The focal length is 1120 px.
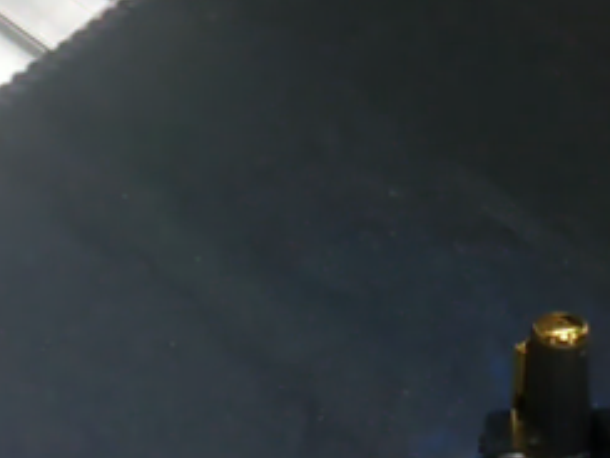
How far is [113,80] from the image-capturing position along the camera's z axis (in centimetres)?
42.2

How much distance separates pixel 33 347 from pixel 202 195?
0.270 feet

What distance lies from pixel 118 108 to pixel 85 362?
0.344 ft

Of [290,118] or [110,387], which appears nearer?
[110,387]

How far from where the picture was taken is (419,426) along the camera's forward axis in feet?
1.207

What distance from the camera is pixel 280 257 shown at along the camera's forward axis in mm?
394

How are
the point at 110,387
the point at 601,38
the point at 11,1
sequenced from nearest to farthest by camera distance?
the point at 110,387 → the point at 11,1 → the point at 601,38

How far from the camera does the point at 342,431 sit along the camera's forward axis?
360 mm

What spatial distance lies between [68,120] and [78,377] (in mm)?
102

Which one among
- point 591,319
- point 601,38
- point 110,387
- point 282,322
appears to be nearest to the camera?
point 110,387

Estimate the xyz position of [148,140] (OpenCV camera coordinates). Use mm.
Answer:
(-57, -32, 411)

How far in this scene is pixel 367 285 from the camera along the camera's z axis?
39.6 centimetres

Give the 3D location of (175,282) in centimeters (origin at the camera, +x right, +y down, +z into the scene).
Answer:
(-4.3, 1.8, 37.9)

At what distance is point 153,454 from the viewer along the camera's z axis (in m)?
0.343

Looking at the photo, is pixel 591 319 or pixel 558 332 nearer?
pixel 558 332

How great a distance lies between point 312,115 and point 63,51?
96 mm

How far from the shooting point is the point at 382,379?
37.5 cm

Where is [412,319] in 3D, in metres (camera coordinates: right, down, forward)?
(0.037, 0.032, 0.392)

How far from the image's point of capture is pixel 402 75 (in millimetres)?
459

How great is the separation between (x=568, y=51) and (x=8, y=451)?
29.4 centimetres

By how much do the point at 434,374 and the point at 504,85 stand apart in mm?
147

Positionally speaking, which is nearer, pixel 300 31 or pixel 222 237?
pixel 222 237

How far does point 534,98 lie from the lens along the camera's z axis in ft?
1.540
